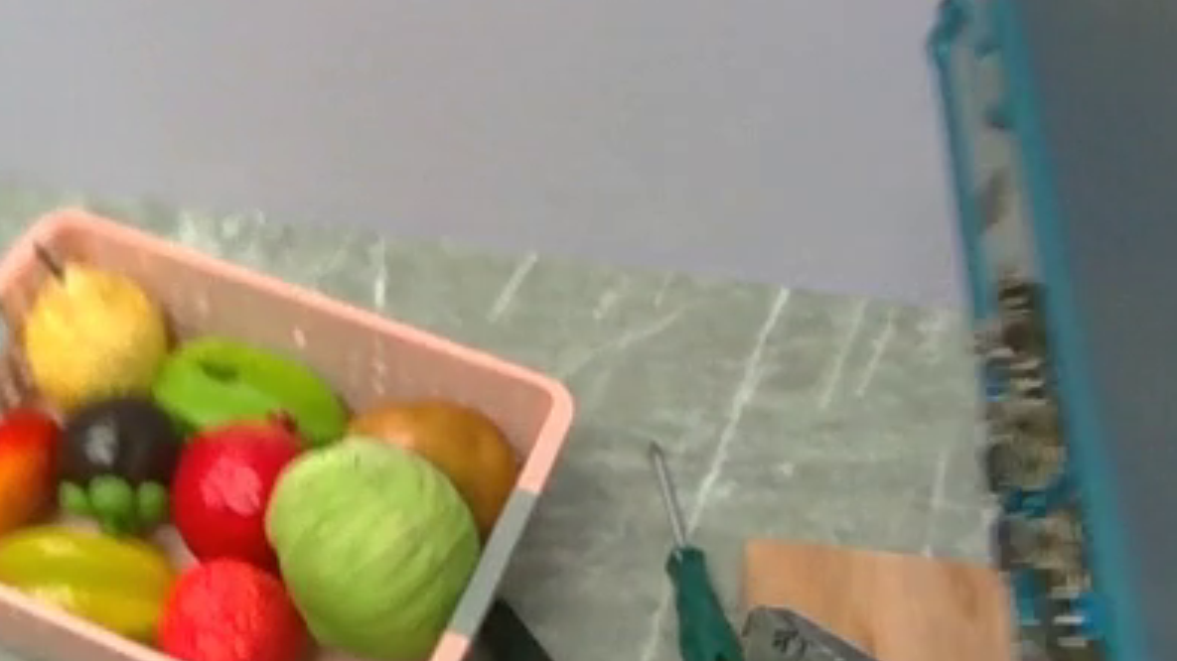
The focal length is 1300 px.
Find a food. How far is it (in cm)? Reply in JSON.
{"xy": [365, 519], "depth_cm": 52.9}
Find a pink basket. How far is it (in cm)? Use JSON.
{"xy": [207, 296], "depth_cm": 67.2}
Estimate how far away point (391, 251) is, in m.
0.781
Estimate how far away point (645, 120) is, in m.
0.693
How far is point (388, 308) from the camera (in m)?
0.755
